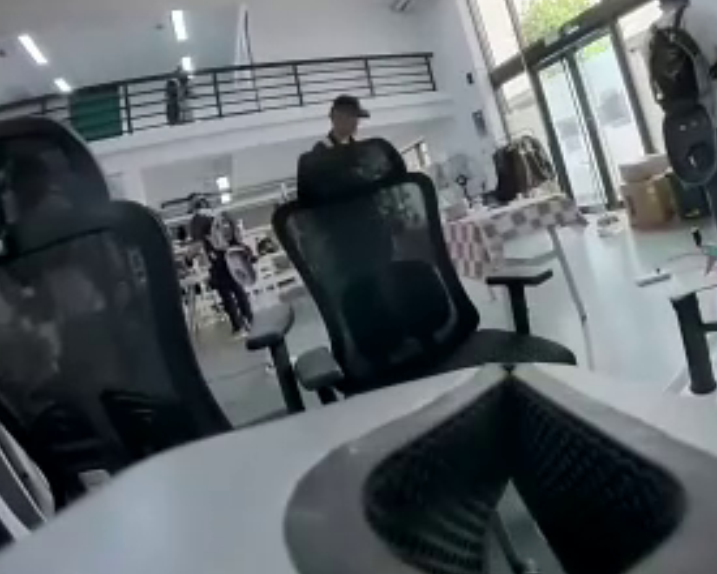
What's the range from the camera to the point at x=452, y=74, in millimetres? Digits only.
5963
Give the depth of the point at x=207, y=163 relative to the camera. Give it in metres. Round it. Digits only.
6.29
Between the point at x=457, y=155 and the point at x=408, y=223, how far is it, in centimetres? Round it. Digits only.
540
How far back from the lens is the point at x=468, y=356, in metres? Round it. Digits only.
1.12
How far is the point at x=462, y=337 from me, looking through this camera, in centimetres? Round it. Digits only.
127
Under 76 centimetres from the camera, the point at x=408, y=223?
No.
